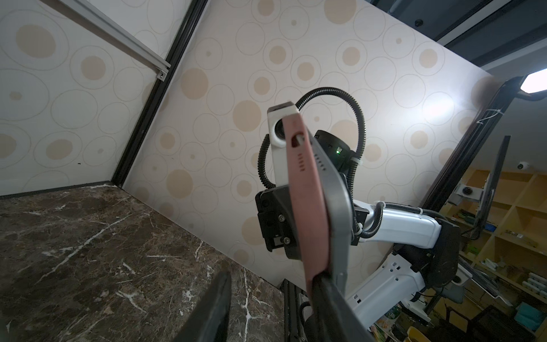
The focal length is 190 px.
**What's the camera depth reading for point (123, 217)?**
Point (123, 217) sits about 0.557 m away.

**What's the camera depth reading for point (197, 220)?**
Point (197, 220) sits about 0.738 m away.

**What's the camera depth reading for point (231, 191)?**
Point (231, 191) sits about 0.721 m away.

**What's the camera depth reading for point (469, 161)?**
Point (469, 161) sits about 0.621 m away.

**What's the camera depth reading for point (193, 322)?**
Point (193, 322) sits about 0.064 m away.

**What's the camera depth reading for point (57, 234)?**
Point (57, 234) sits about 0.411 m away.

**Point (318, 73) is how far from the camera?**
It's roughly 0.668 m from the lens.

